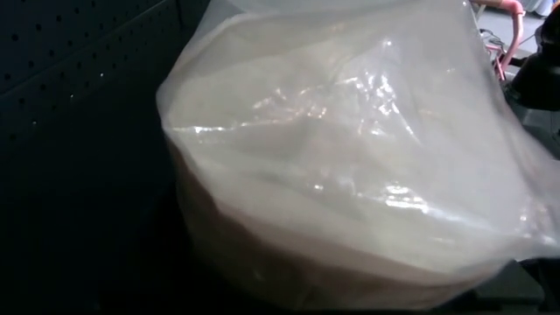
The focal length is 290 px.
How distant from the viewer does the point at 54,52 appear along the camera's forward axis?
0.913 ft

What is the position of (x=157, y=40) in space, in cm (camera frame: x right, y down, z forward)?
(-18.1, -17.7, 41.6)

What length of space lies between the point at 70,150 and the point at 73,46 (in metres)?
0.11

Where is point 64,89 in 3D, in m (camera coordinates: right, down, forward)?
(-0.227, -0.076, 0.297)

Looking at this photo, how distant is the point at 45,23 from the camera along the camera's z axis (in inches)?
10.42

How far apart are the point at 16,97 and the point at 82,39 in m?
0.09

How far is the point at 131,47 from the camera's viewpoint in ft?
1.21

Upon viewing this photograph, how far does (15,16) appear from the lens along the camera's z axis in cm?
24.2

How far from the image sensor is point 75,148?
27.2 cm

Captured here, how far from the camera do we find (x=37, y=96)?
0.894 ft

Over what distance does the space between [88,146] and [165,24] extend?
0.809 ft

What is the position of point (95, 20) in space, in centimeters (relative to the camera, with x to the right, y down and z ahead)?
(-20.5, -15.6, 31.3)

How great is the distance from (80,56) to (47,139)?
0.315ft

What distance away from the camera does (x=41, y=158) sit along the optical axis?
0.845 feet

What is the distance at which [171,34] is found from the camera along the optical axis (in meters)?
0.44

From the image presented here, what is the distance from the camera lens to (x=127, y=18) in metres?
0.36
